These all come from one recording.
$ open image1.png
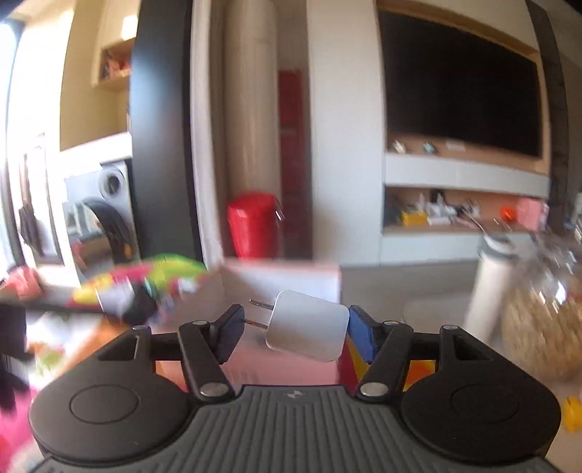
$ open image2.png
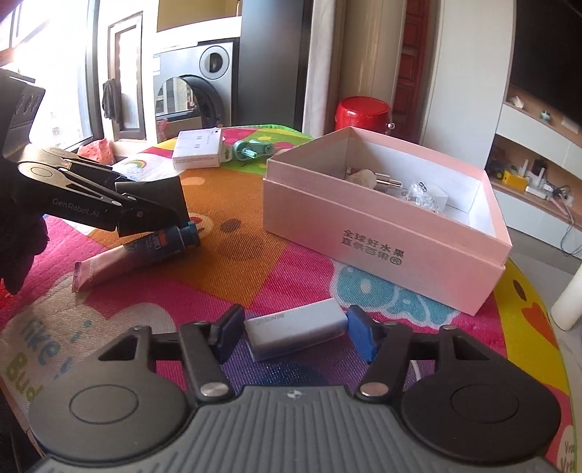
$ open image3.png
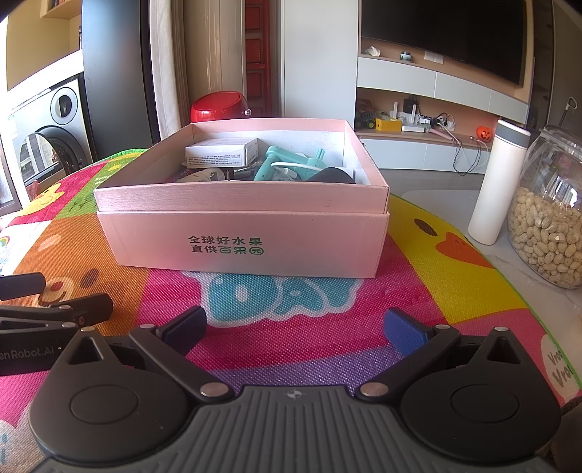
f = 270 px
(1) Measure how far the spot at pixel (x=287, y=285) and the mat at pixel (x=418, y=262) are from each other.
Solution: About 10 cm apart.
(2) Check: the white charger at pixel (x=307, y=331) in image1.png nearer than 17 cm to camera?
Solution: Yes.
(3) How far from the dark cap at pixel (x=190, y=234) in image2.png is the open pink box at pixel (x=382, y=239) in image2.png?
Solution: The distance is about 15 cm.
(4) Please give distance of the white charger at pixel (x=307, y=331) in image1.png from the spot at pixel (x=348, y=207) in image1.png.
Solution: They're about 162 cm apart.
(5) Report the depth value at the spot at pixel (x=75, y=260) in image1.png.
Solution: Roughly 131 cm.
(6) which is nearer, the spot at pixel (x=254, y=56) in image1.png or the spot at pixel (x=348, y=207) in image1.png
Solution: The spot at pixel (x=254, y=56) in image1.png is closer to the camera.
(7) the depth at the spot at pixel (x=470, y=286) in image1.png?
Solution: It's roughly 152 cm from the lens.
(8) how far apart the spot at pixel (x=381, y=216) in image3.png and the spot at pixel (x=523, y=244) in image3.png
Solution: Straight line: 42 cm.
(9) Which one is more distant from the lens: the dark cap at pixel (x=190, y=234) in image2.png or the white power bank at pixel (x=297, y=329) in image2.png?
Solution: That would be the dark cap.
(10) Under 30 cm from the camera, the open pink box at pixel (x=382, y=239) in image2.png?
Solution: Yes.
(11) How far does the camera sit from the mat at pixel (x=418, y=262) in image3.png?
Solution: It's roughly 19 cm from the lens.
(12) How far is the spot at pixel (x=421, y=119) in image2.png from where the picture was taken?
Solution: 137 cm from the camera.
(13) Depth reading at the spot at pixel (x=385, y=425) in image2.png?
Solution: Looks like 4 cm.
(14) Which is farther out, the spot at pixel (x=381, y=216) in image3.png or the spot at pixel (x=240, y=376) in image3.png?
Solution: The spot at pixel (x=381, y=216) in image3.png is more distant.
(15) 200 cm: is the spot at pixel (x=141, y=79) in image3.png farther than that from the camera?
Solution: No.
